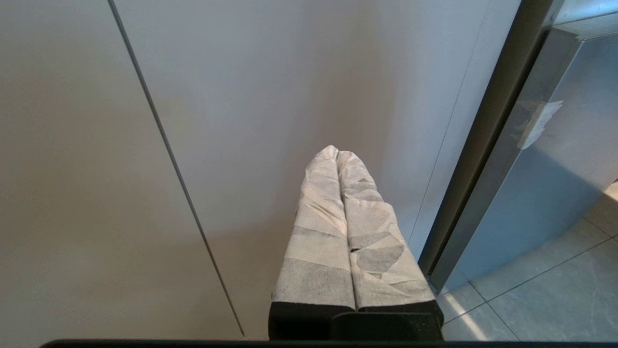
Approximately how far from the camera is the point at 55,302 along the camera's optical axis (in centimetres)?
44.4

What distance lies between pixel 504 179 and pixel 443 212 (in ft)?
0.720

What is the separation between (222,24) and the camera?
31.1cm

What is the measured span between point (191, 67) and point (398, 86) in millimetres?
288

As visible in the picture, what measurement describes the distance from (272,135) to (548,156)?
22.22 inches

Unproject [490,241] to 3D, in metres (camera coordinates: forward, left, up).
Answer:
(0.812, -0.473, -0.168)

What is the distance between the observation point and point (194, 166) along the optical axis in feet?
1.316

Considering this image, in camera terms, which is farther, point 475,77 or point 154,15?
point 475,77

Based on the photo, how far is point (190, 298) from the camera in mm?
580

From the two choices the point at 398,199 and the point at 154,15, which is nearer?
the point at 154,15

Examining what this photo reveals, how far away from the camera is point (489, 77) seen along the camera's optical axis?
1.769ft

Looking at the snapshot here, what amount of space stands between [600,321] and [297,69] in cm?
114.4

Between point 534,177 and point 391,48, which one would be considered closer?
point 391,48

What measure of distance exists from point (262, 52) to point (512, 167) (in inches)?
20.26

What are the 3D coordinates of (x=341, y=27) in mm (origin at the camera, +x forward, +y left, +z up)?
(366, -38, 174)

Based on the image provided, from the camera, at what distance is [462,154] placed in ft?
2.293

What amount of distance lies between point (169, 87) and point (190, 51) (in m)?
0.044

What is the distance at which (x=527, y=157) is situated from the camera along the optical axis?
0.587 m

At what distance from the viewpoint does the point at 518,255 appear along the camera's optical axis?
3.371 ft

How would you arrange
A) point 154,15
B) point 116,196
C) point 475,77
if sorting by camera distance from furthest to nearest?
point 475,77 > point 116,196 > point 154,15

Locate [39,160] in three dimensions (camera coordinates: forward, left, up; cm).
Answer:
(31.6, 27.3, 1.6)

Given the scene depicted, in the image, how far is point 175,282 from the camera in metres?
0.530

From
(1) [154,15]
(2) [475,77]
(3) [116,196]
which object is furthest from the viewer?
(2) [475,77]
